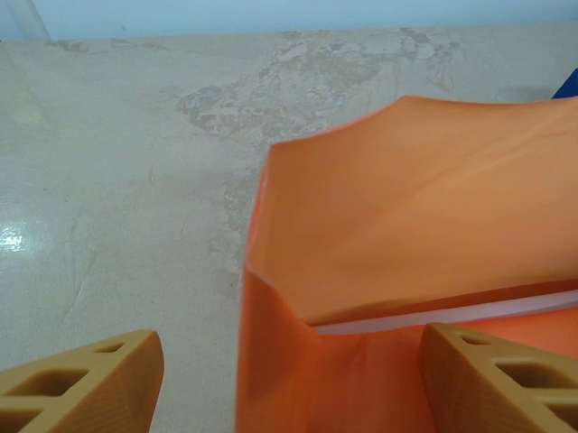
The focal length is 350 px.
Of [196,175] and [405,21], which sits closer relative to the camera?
[196,175]

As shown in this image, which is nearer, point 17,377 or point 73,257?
point 17,377

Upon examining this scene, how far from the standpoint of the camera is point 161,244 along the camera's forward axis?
0.905 feet

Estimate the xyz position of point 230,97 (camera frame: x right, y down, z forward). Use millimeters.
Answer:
(-60, -128, 387)

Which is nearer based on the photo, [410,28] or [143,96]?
[143,96]

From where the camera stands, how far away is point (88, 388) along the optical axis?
64 mm

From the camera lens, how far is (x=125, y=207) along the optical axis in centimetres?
29.5

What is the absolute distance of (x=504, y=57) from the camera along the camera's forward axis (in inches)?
18.59

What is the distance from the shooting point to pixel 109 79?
0.394 meters

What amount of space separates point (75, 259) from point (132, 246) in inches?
1.64

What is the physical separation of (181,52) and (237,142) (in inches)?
6.92

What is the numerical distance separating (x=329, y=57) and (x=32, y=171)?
352 mm

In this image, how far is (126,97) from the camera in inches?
14.87

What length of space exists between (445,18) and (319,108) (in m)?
0.345

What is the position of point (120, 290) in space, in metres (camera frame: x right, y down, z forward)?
(-0.119, 0.055, 0.252)

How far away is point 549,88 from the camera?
1.427 feet

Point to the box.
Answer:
[452,317]

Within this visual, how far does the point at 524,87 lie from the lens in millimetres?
433
